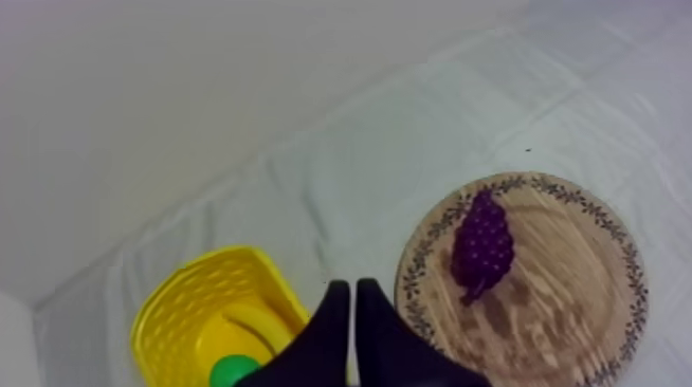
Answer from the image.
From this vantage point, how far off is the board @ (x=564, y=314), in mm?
About 428 mm.
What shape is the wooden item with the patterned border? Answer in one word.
Round
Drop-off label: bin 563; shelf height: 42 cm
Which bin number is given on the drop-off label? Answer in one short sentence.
The drop-off label gives bin 563.
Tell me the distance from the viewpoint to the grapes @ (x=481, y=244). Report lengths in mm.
It's roughly 461 mm from the lens.
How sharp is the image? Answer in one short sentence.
The image is somewhat soft and blurry.
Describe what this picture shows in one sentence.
A dark gripper points at a pale covered surface holding a round wooden board with a bunch of purple grapes on it and a yellow basket with a banana and a green object inside.
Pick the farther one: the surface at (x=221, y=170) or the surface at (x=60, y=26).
The surface at (x=221, y=170), by depth.
